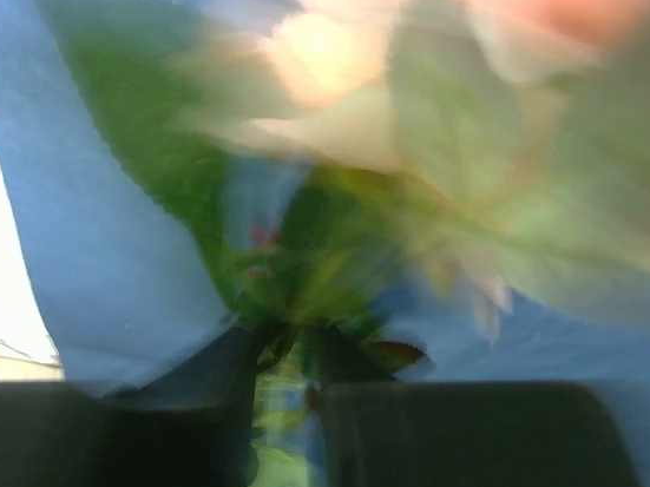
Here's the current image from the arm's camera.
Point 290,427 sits 15.3 centimetres from the camera.
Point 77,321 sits 18.0 centimetres from the camera.
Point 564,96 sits 10.9 centimetres from the camera.
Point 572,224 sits 12.3 centimetres from the camera.
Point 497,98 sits 11.1 centimetres from the camera.
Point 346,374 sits 8.3 centimetres from the camera.
